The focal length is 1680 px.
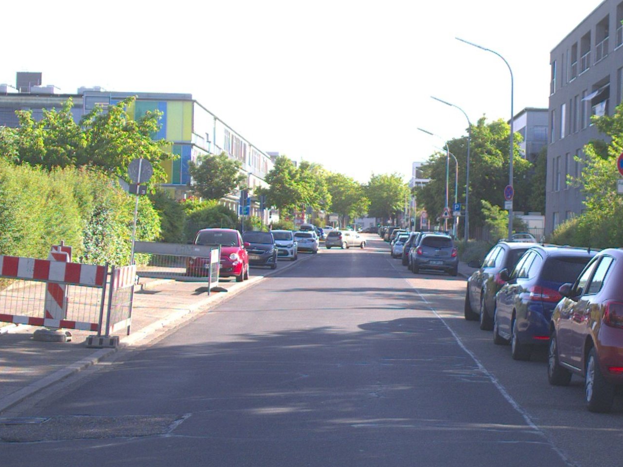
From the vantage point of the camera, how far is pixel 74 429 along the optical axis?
13573 mm

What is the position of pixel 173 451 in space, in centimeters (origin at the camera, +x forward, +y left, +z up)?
(1190, 98, -154)

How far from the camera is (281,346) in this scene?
893 inches

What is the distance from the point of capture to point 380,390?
1652 cm

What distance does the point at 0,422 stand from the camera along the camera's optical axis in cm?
1406

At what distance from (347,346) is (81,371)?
16.7 feet

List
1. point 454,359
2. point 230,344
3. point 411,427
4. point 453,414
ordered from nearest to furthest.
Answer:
point 411,427
point 453,414
point 454,359
point 230,344

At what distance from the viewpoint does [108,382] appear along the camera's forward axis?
17.4 metres

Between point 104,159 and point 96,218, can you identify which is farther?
point 104,159

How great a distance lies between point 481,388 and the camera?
17.2 m

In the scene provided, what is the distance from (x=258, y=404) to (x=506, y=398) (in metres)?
2.56

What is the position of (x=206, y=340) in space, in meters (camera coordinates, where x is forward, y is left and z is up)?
(23.78, 1.50, -1.51)

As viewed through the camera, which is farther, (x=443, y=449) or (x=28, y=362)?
(x=28, y=362)

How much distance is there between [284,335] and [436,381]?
24.0 ft

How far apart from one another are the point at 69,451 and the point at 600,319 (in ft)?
18.5

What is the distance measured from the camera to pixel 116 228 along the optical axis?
44.3 metres

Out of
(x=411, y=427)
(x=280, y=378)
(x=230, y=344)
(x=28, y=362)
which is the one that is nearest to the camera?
(x=411, y=427)

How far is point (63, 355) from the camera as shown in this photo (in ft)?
67.4

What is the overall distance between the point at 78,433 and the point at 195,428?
97 centimetres

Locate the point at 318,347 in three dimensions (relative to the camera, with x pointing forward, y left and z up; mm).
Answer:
(22063, -88, -1497)

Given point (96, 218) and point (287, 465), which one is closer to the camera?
point (287, 465)

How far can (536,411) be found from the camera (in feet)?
50.2

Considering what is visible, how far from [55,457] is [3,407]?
3295mm
